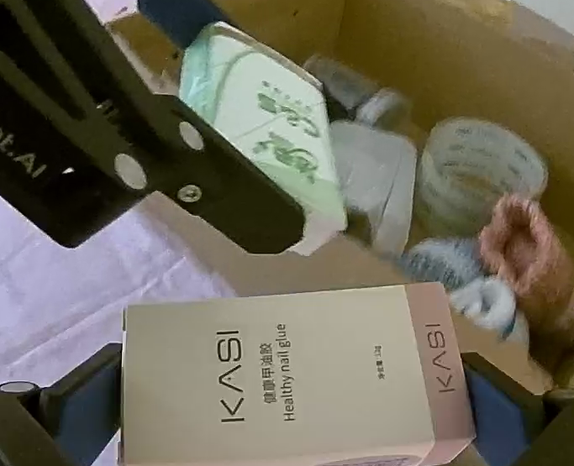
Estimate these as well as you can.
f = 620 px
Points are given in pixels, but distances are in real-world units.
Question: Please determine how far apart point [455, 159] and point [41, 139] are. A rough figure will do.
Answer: about 37 centimeters

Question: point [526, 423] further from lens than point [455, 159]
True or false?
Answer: false

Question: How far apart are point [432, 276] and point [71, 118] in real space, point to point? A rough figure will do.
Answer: about 25 centimeters

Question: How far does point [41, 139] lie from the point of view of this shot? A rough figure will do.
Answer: about 9 centimeters

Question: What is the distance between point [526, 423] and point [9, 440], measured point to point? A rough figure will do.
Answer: about 8 centimeters

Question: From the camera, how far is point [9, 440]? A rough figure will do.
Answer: about 7 centimeters

